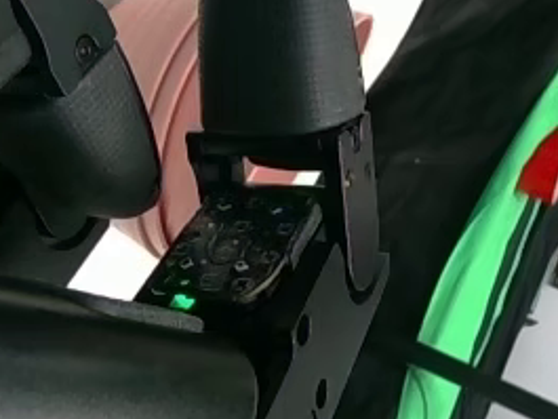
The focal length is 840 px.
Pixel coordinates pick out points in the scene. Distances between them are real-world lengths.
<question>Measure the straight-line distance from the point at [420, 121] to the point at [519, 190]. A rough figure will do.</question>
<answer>5 inches or so.</answer>
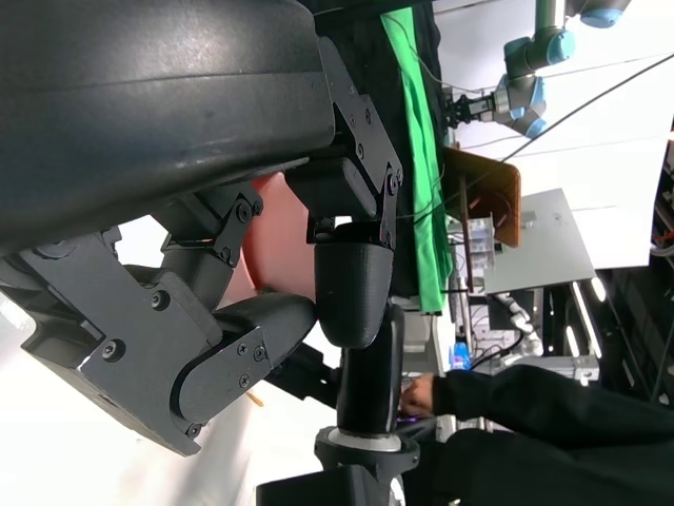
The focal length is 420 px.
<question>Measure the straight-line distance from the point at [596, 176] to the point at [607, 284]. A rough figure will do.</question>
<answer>125 inches or so.</answer>
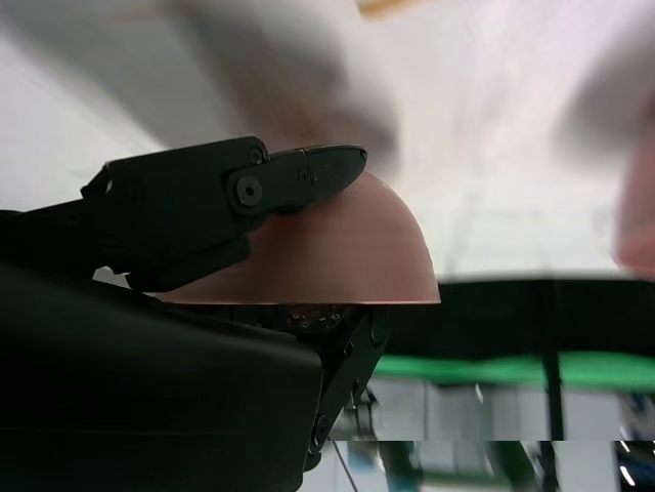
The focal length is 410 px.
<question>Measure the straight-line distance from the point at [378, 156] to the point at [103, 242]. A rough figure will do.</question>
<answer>7 inches or so.</answer>
